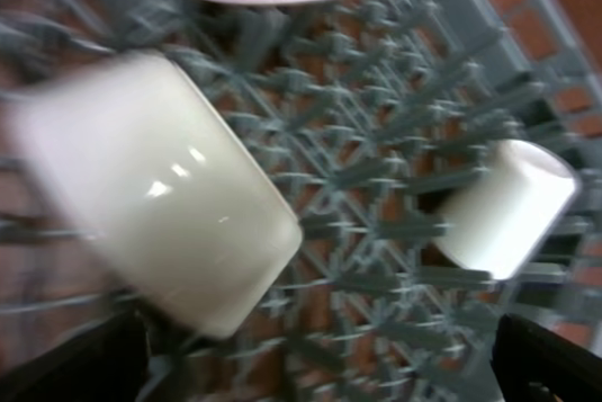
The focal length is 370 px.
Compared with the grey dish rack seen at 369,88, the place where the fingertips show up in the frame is lower.
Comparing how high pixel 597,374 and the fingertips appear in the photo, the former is lower.
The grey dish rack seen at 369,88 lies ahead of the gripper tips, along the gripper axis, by 23.9 cm.
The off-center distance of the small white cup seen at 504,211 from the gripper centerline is 11.9 cm to the right.
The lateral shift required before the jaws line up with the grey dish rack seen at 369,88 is 3.9 cm to the right.
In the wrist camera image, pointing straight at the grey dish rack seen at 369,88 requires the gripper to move up.
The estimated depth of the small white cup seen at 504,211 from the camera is 23.7 cm.
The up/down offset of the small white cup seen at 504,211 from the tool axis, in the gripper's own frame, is 3.5 cm down.
